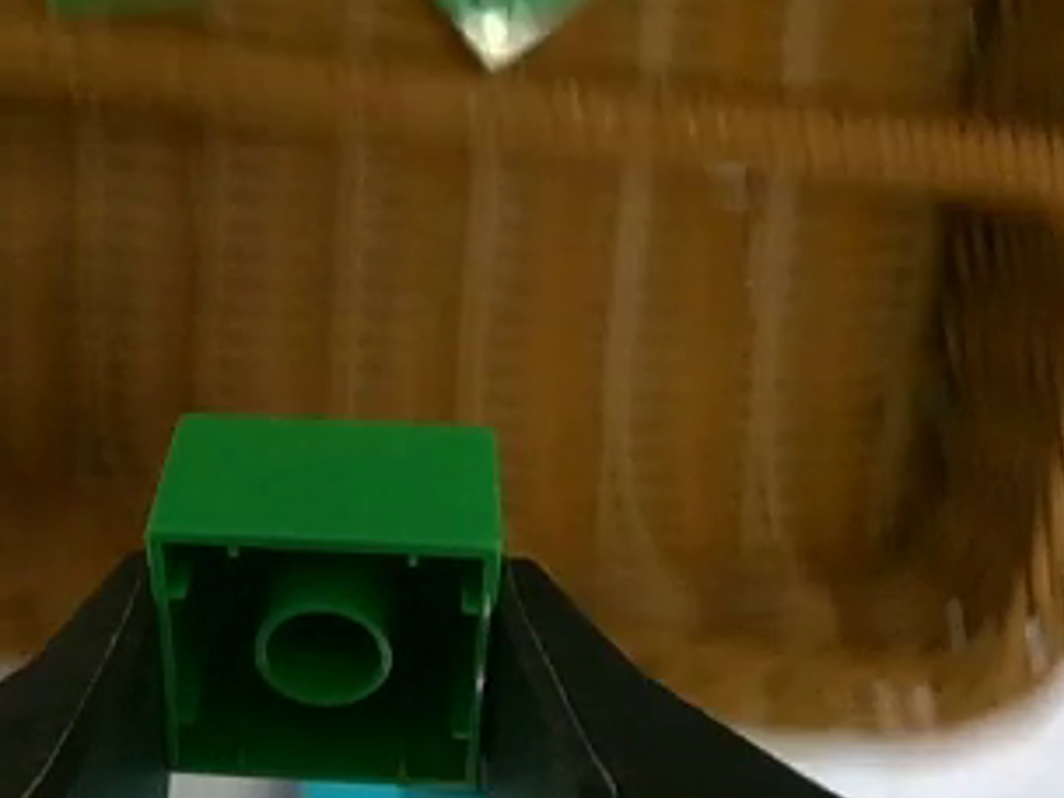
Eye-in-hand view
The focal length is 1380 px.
I need to know whether the green lego at <320, 554> is too wide for fingers that open to 8 centimeters. Is it?
=> no
Centring the green lego at <320, 554> horizontally in the frame: does it need to travel right or left?
=> right
